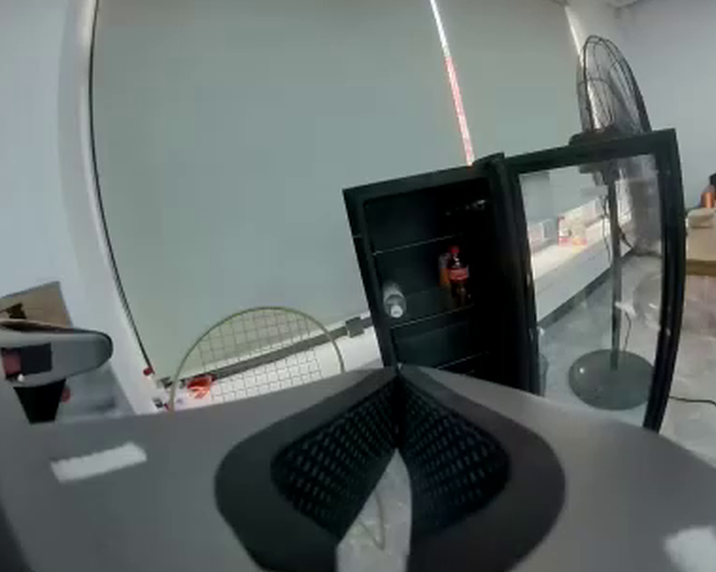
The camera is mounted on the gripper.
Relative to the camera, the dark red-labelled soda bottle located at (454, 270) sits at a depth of 82.6 cm.
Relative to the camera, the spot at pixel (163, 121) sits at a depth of 94.2 cm.
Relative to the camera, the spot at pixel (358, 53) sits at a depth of 109.6 cm.
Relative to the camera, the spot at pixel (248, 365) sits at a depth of 128.9 cm.
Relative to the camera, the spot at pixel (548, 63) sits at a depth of 146.1 cm.
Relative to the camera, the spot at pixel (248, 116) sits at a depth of 104.0 cm.
